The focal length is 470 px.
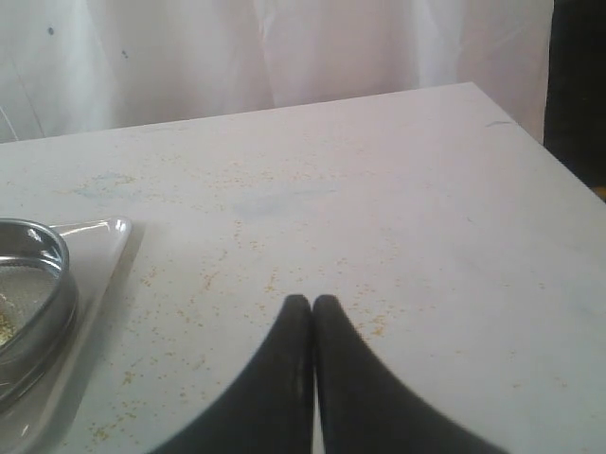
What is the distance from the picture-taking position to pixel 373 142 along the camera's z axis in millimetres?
570

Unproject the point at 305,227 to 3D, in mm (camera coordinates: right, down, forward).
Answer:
(3, 18, 435)

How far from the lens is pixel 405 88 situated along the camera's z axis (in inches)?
29.95

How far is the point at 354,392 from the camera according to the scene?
0.074 metres

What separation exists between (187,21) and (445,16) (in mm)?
385

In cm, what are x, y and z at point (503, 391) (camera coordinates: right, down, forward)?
(11.7, 10.7, 27.5)

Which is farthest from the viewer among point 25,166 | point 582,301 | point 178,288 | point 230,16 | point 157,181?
point 230,16

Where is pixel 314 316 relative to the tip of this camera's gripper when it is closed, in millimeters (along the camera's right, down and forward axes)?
(1, -10, -17)

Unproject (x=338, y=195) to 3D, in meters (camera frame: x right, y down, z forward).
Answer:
(0.037, -0.013, 0.476)

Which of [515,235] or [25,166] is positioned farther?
[25,166]

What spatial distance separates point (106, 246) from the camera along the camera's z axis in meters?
0.444

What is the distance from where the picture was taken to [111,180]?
1.850 ft

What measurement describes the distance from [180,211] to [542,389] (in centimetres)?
35.5

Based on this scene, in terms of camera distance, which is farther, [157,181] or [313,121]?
[313,121]

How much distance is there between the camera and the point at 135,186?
0.542 metres

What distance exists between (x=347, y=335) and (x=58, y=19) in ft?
2.468

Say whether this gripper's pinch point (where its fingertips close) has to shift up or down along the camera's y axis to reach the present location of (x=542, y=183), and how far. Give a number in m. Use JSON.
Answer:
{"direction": "up", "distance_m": 0.058}

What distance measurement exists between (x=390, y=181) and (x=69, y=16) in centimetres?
53.2

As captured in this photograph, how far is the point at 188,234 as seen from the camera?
44.9 cm

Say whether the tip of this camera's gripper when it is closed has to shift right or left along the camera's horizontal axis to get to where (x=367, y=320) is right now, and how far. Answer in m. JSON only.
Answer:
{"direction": "right", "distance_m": 0.045}

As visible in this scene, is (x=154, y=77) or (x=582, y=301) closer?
(x=582, y=301)

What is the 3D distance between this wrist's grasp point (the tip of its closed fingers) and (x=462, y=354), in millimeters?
214

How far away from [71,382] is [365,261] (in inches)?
9.04

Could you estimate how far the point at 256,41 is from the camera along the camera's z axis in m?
0.714

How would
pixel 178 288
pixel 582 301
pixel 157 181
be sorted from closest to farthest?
pixel 582 301 < pixel 178 288 < pixel 157 181

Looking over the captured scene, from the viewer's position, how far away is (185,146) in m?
0.625

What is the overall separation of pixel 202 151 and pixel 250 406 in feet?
1.822
